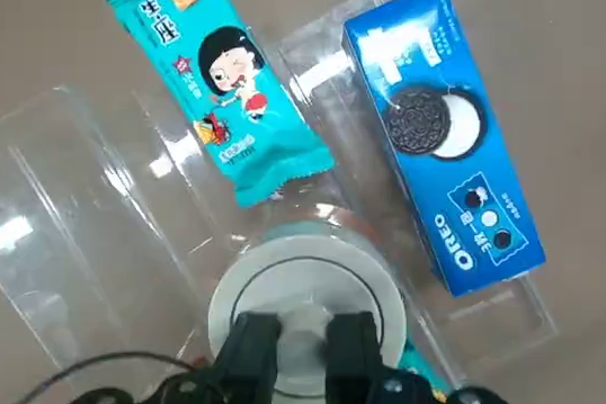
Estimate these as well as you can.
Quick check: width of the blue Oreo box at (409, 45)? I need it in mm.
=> 63 mm
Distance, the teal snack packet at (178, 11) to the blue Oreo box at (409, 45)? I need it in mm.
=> 121 mm
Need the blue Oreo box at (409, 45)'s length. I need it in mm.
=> 172 mm
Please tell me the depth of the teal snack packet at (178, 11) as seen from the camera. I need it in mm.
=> 200 mm
